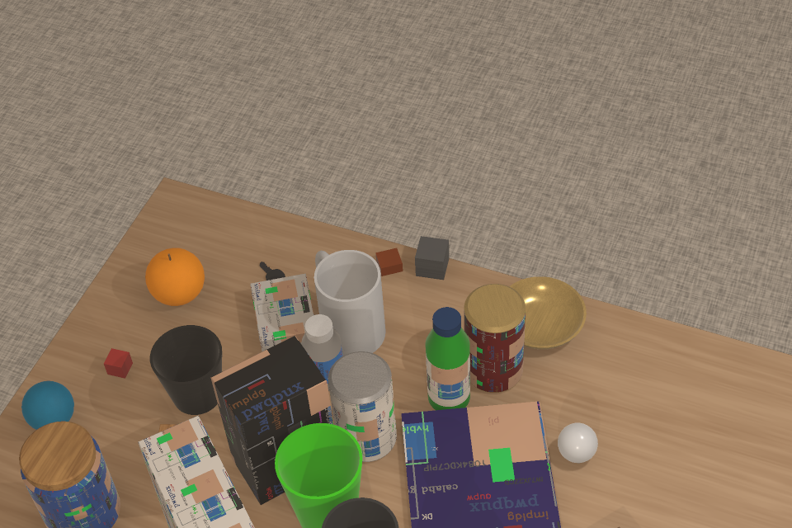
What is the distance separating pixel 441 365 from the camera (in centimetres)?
144.6

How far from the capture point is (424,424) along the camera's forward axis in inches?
58.91

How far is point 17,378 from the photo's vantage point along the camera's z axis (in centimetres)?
244.5

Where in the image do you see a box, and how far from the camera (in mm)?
[269,409], 1342 mm

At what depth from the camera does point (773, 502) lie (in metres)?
1.431

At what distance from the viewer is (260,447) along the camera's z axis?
1.379 meters

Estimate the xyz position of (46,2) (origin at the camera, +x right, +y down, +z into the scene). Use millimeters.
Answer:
(-796, -595, 3105)

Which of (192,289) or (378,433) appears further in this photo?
(192,289)

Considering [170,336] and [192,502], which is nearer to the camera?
[192,502]

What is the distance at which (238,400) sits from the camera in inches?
53.17

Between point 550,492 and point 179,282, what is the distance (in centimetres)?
49.4

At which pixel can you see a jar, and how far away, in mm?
[68,478], 1344 mm

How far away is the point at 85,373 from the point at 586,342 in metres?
0.581

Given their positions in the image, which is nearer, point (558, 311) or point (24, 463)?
point (24, 463)

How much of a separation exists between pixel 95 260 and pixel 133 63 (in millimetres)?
554

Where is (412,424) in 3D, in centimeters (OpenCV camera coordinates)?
(1.9, 17.6, 149.7)

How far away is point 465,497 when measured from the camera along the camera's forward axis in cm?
143.7

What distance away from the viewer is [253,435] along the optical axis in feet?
4.452

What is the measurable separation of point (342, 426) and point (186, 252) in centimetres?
31.6
